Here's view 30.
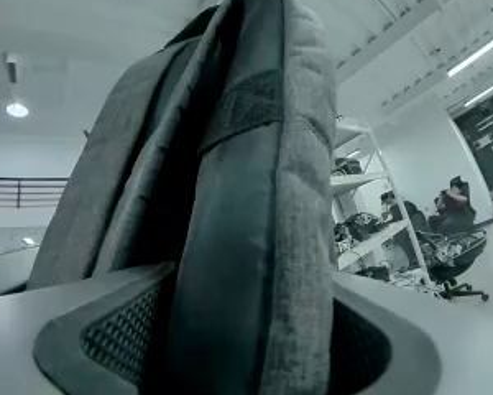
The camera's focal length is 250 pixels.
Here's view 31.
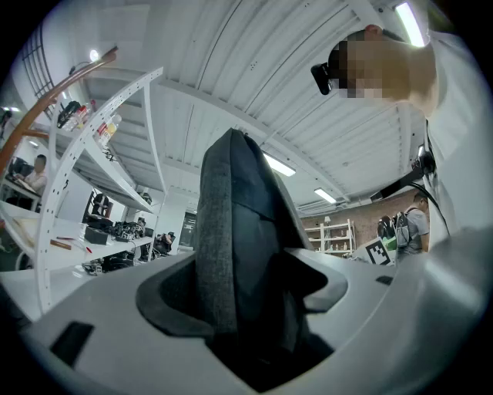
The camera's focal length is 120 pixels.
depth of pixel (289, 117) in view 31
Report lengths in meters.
About 1.41 m.
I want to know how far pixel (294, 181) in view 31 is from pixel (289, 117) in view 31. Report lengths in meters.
About 1.91 m.
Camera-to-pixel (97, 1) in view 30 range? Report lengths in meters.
About 1.15 m.
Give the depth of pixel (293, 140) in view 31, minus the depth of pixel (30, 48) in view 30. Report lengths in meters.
0.73 m.
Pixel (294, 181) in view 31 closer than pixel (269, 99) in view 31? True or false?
False.
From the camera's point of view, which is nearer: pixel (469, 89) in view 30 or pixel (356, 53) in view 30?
Pixel (356, 53) in view 30.
